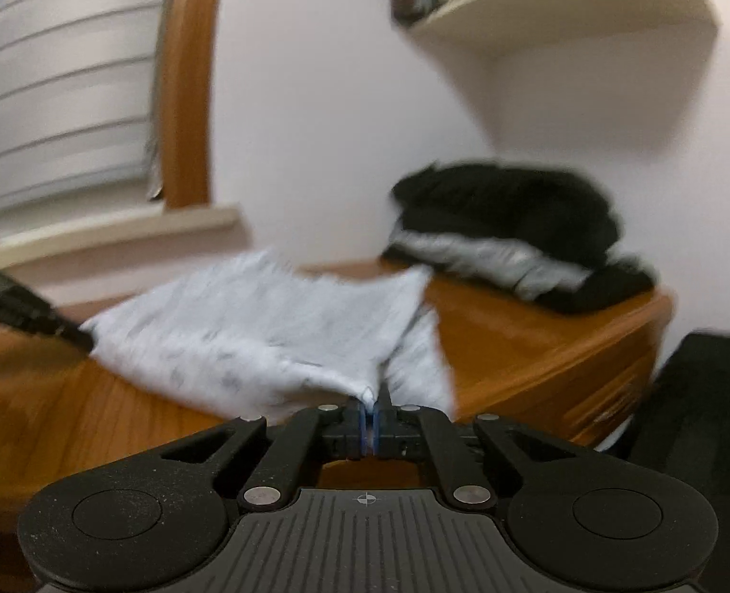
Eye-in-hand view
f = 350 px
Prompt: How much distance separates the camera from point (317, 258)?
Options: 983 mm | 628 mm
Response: 628 mm

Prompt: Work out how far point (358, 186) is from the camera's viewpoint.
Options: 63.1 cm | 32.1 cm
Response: 63.1 cm

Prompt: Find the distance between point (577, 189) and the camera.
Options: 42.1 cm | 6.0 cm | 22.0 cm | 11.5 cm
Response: 42.1 cm

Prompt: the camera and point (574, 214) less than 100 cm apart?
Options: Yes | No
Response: Yes

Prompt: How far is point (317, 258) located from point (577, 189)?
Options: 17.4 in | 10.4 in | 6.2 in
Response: 17.4 in

